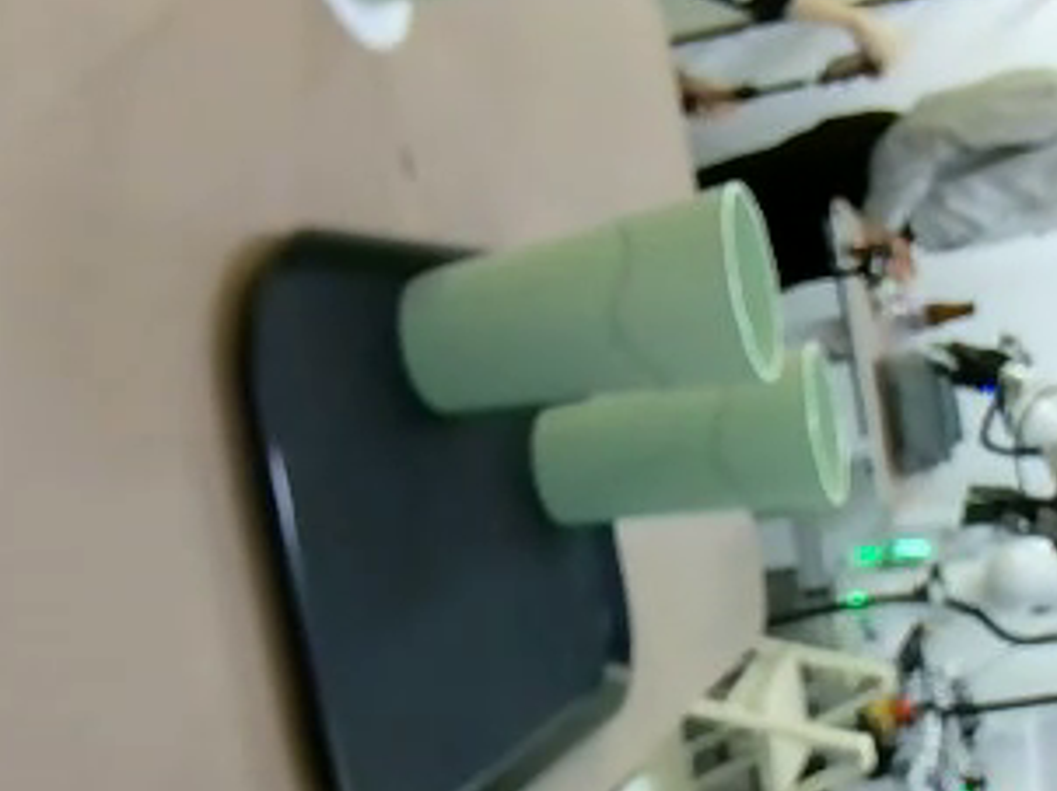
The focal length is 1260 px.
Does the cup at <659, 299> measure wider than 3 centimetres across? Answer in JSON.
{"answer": true}
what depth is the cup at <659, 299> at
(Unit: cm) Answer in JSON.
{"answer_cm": 52.1}
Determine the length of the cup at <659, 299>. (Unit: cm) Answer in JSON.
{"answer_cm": 17.4}
